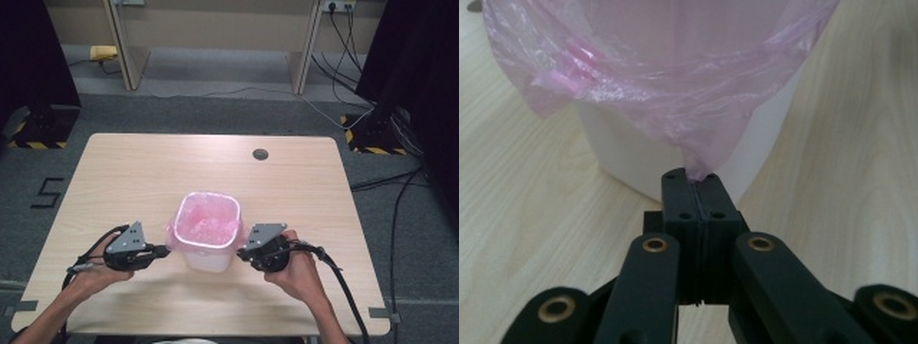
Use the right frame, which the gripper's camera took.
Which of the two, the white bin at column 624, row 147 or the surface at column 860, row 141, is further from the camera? The surface at column 860, row 141.
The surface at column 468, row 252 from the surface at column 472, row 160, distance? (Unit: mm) approx 78 mm
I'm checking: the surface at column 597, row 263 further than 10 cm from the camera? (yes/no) Yes.
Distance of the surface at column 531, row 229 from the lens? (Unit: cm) Looks like 18.2 cm.
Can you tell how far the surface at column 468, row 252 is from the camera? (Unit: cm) The surface at column 468, row 252 sits about 17.2 cm away.
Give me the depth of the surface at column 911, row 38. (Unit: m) It's about 0.303 m away.
